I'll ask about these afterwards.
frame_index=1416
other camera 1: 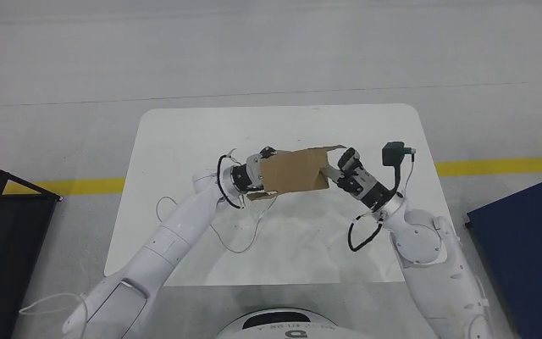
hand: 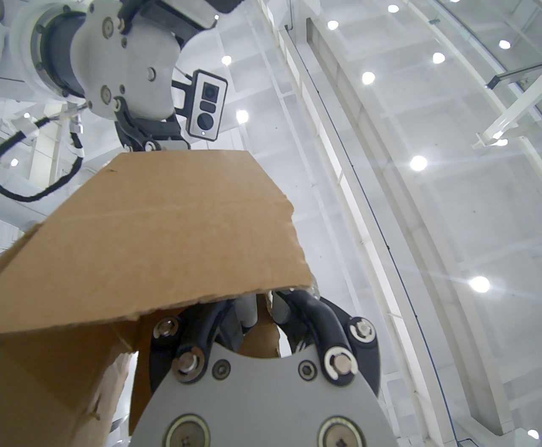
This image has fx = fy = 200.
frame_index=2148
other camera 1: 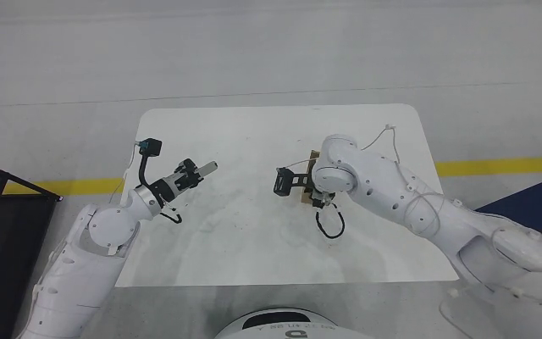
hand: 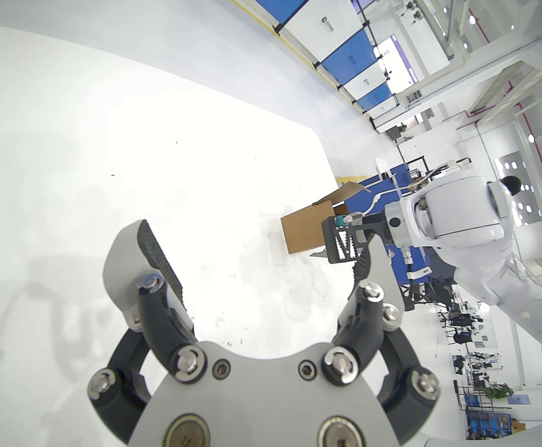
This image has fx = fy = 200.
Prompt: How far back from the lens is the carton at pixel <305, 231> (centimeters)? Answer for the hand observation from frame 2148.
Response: 40

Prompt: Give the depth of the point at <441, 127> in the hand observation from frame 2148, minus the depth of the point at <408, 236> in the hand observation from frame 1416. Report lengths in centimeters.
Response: 142

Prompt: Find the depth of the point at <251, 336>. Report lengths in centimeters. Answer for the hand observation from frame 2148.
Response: 30

